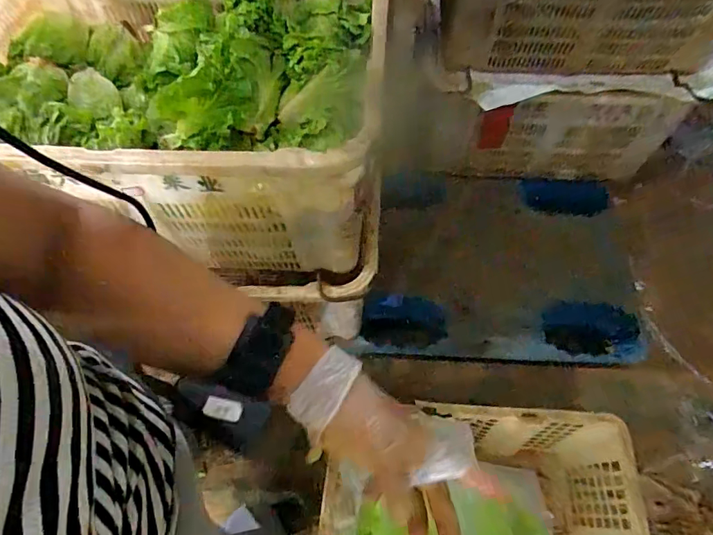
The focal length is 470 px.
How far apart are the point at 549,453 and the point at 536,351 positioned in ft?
1.632

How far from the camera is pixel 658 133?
1.133m

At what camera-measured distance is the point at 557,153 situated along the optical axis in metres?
1.210

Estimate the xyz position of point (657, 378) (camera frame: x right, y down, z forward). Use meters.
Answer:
(0.738, 0.270, 1.162)

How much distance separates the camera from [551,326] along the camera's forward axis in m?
1.163

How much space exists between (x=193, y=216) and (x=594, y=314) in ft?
3.156

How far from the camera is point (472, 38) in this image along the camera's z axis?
3.360 ft

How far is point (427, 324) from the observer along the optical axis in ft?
3.934

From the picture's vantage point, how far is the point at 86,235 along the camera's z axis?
302mm

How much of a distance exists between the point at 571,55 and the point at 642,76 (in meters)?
0.184

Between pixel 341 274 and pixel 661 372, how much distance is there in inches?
33.95

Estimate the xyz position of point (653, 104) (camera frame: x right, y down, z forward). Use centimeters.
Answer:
(65.6, -35.9, 105.1)

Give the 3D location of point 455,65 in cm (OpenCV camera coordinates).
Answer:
(22.9, -46.4, 109.2)

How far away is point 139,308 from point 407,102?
0.939 m

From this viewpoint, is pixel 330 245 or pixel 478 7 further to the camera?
pixel 478 7

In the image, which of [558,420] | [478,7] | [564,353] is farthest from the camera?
[564,353]

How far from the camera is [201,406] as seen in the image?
0.308 metres

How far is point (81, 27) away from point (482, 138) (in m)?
0.888

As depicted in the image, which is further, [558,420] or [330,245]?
[330,245]

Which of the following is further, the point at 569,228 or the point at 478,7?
the point at 569,228

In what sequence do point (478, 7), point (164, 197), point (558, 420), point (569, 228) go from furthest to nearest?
point (569, 228)
point (478, 7)
point (164, 197)
point (558, 420)

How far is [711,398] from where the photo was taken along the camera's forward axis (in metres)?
1.093

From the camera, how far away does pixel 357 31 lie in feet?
2.335
